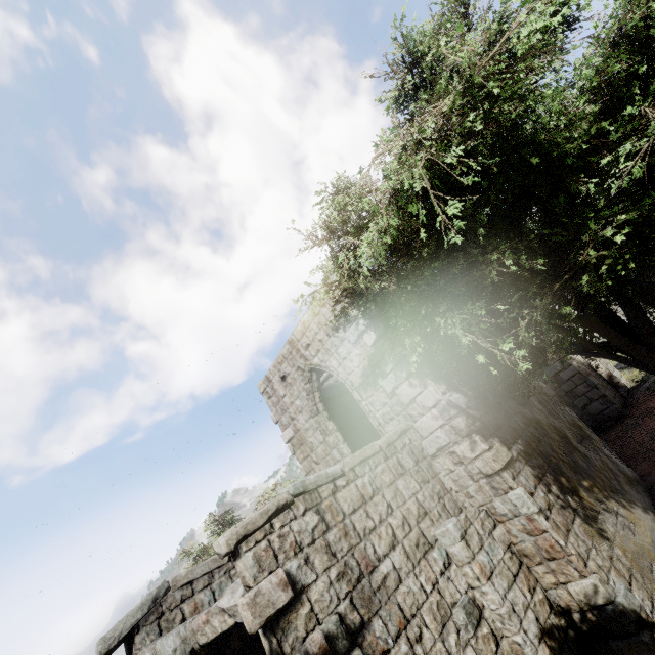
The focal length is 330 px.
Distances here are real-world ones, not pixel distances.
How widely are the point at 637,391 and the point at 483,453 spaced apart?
13152 millimetres

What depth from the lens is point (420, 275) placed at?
265 inches

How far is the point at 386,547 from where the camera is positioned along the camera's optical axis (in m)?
5.63

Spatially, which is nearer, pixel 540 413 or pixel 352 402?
pixel 540 413

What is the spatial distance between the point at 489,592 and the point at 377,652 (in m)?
2.41

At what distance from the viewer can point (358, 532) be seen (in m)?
5.56

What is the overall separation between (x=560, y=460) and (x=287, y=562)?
7.09 meters

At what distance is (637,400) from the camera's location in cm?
1345

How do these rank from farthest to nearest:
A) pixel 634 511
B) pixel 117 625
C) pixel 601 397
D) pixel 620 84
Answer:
1. pixel 601 397
2. pixel 634 511
3. pixel 117 625
4. pixel 620 84

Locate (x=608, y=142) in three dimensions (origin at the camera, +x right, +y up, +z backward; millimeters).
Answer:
(3773, 2481, -4398)

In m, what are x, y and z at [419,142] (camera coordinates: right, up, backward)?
(1.11, 2.25, -3.99)

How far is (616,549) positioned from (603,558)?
720mm

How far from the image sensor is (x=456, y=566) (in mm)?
6035

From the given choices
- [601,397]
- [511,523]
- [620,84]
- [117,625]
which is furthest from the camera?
[601,397]

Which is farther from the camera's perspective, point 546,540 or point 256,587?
point 546,540

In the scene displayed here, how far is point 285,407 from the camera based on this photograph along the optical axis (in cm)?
1151

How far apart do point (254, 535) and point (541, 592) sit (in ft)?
18.4

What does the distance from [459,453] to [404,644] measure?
3.49 metres

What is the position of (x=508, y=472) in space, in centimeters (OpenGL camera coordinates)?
(366, -294, -664)

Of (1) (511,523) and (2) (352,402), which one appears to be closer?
(1) (511,523)

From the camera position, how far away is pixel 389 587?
5.18m

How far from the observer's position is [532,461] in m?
7.39

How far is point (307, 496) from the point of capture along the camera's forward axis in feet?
18.2
